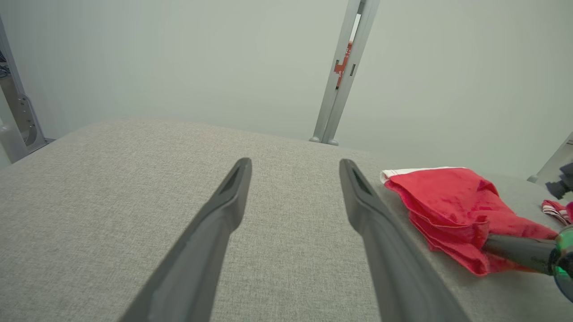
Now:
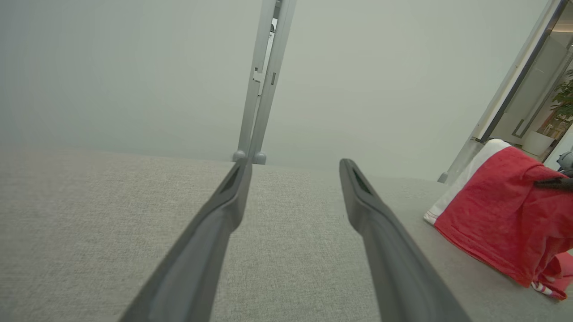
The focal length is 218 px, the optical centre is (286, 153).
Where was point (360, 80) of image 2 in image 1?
[442, 71]
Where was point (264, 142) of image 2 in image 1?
[338, 130]
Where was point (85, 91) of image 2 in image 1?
[197, 83]
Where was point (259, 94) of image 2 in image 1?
[338, 85]
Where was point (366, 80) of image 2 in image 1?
[449, 70]
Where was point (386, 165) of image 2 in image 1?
[463, 162]
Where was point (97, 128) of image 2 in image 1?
[203, 113]
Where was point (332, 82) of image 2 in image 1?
[411, 73]
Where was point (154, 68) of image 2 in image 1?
[251, 63]
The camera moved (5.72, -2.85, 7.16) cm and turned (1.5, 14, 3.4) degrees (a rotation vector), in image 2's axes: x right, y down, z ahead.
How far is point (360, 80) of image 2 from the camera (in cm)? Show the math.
Same point in image 1: (442, 71)
Lens distortion: small
Without the rotation = (442, 71) rotated by (-1.5, -14, -3.4) degrees = (367, 81)
Shift in x = 367 - 360 = 7 px, too small to triangulate
Depth ~ 70.4 cm
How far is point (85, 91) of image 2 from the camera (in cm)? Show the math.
Same point in image 1: (197, 83)
Lens distortion: too large to triangulate
Depth ~ 52.8 cm
